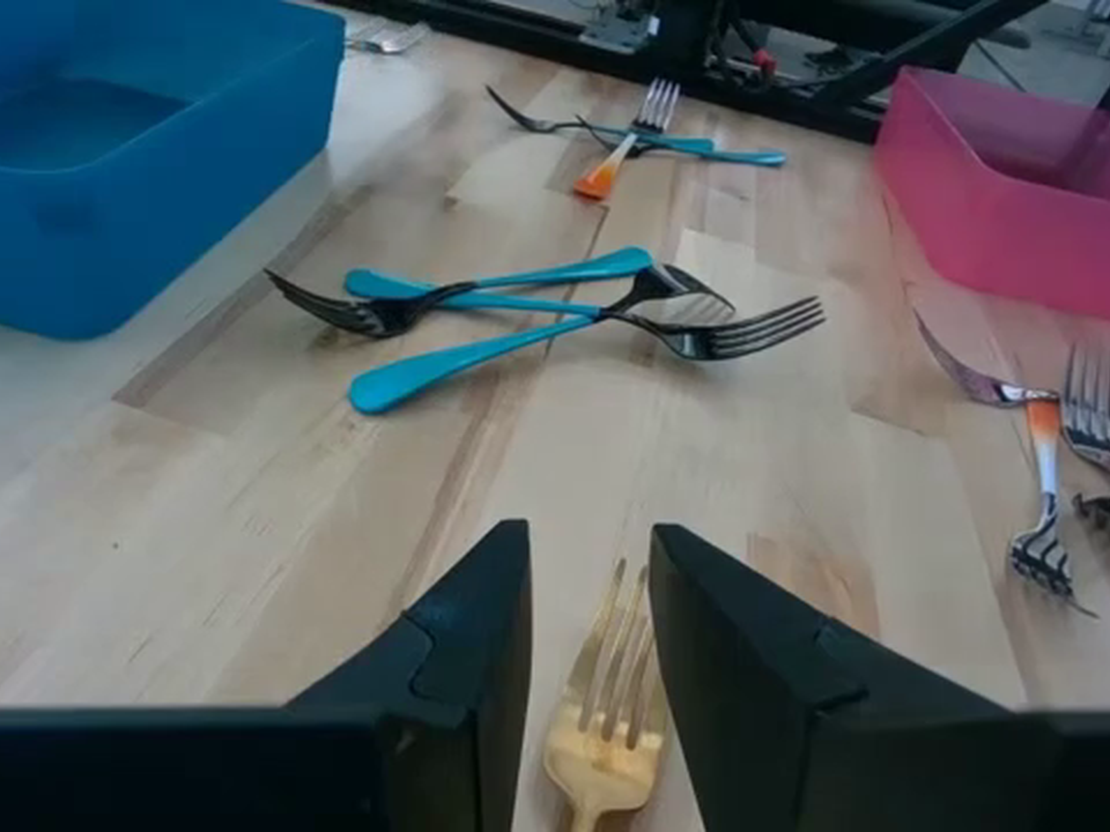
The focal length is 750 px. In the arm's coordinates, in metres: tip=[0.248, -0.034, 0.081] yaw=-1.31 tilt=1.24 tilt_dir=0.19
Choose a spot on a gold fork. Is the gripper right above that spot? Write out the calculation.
Gold fork: pixel (607, 729)
Going straight down, the gripper lands at: (484, 829)
Error right in the image: about 0.030 m
Error up in the image: about 0.025 m
Image right, in the arm's axes = (cos(yaw), sin(yaw)) = (cos(-1.31), sin(-1.31)) = (0.258, -0.966)
Image up, in the arm's axes = (-sin(yaw), cos(yaw)) = (0.966, 0.258)
Move = error right * image right + error up * image up = 0.030 * (0.258, -0.966) + 0.025 * (0.966, 0.258) = (0.032, -0.023) m
New position = tip + move = (0.248, -0.034) + (0.032, -0.023) = (0.280, -0.057) m
Length of the move = sqrt(0.032^2 + (-0.023)^2) = 0.039 m
Lined up (within 0.02 m)? 0.039 >= 0.02, so no
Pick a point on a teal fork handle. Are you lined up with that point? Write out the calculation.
Teal fork handle: pixel (391, 382)
Going straight down, the gripper lands at: (484, 829)
Error right in the image: about -0.043 m
Error up in the image: about 0.149 m
Image right, in the arm's axes = (cos(yaw), sin(yaw)) = (cos(-1.31), sin(-1.31)) = (0.258, -0.966)
Image up, in the arm's axes = (-sin(yaw), cos(yaw)) = (0.966, 0.258)
Move = error right * image right + error up * image up = -0.043 * (0.258, -0.966) + 0.149 * (0.966, 0.258) = (0.133, 0.080) m
New position = tip + move = (0.248, -0.034) + (0.133, 0.080) = (0.381, 0.046) m
Length of the move = sqrt(0.133^2 + 0.080^2) = 0.155 m
Lined up (within 0.02 m)? 0.155 >= 0.02, so no
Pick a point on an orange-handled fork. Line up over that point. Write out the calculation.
Orange-handled fork: pixel (593, 186)
Going straight down, the gripper lands at: (484, 829)
Error right in the image: about 0.049 m
Error up in the image: about 0.372 m
Image right, in the arm's axes = (cos(yaw), sin(yaw)) = (cos(-1.31), sin(-1.31)) = (0.258, -0.966)
Image up, in the arm's axes = (-sin(yaw), cos(yaw)) = (0.966, 0.258)
Move = error right * image right + error up * image up = 0.049 * (0.258, -0.966) + 0.372 * (0.966, 0.258) = (0.372, 0.049) m
New position = tip + move = (0.248, -0.034) + (0.372, 0.049) = (0.620, 0.015) m
Length of the move = sqrt(0.372^2 + 0.049^2) = 0.375 m
Lined up before the move (within 0.02 m)? 0.375 >= 0.02, so no
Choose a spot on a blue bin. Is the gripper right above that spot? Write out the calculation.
Blue bin: pixel (33, 142)
Going straight down, the gripper lands at: (484, 829)
Error right in the image: about -0.251 m
Error up in the image: about 0.316 m
Image right, in the arm's axes = (cos(yaw), sin(yaw)) = (cos(-1.31), sin(-1.31)) = (0.258, -0.966)
Image up, in the arm's axes = (-sin(yaw), cos(yaw)) = (0.966, 0.258)
Move = error right * image right + error up * image up = -0.251 * (0.258, -0.966) + 0.316 * (0.966, 0.258) = (0.240, 0.324) m
New position = tip + move = (0.248, -0.034) + (0.240, 0.324) = (0.488, 0.290) m
Length of the move = sqrt(0.240^2 + 0.324^2) = 0.403 m
Lined up (within 0.02 m)? 0.403 >= 0.02, so no
